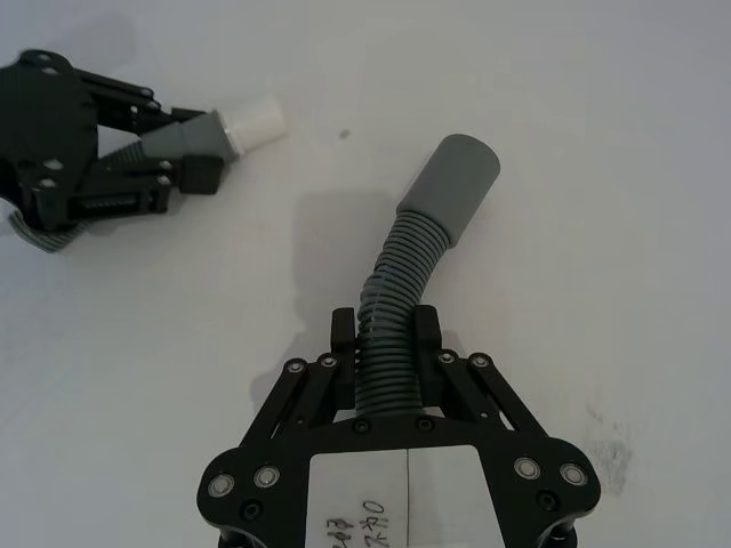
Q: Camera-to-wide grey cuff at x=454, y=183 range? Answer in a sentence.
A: From the lens, the wide grey cuff at x=454, y=183 is about 16.8 cm away.
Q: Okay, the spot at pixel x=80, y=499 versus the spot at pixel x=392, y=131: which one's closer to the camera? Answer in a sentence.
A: Between the spot at pixel x=80, y=499 and the spot at pixel x=392, y=131, the lens is nearest to the spot at pixel x=80, y=499.
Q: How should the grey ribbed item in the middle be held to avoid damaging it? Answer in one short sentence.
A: Hold it firmly but gently so the ribbed part isn't crushed or kinked.
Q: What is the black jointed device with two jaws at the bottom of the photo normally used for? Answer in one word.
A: Gripping
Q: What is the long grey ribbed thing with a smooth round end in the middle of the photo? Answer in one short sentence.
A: It is a flexible corrugated hose.
